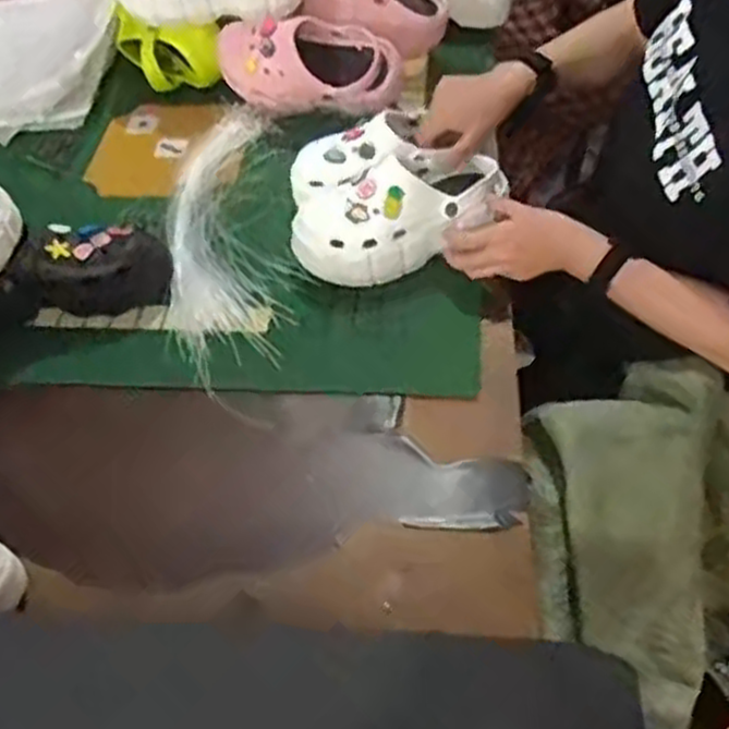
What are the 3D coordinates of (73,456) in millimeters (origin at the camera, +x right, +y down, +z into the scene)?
(-298, 94, 856)

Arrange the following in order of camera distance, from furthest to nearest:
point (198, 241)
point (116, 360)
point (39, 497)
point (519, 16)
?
point (519, 16), point (198, 241), point (116, 360), point (39, 497)

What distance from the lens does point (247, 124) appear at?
1.174 metres

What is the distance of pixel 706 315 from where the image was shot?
33.52 inches

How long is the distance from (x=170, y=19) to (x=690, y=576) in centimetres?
98.2

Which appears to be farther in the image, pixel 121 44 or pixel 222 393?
pixel 121 44

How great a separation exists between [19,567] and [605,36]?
88.1cm

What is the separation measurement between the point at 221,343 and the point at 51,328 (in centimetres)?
21.1

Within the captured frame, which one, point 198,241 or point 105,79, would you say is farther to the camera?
point 105,79

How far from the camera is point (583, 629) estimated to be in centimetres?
72.3

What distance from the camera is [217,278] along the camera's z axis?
998 millimetres

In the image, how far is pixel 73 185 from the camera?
1.154 m

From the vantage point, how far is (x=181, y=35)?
1258mm

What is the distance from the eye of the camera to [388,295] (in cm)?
96.4

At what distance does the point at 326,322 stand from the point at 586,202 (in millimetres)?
506

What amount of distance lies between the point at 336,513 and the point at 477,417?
174 millimetres

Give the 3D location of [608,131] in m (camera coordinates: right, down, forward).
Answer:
(0.324, -0.309, 1.123)

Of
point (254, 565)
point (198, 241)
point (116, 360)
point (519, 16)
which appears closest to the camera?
point (254, 565)

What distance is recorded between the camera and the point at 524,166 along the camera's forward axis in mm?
1226

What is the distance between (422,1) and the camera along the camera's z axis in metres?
1.258

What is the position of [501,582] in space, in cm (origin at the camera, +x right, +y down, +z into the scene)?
(12.3, 19.5, 75.0)

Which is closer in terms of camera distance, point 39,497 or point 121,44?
point 39,497

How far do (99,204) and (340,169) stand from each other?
34.8cm
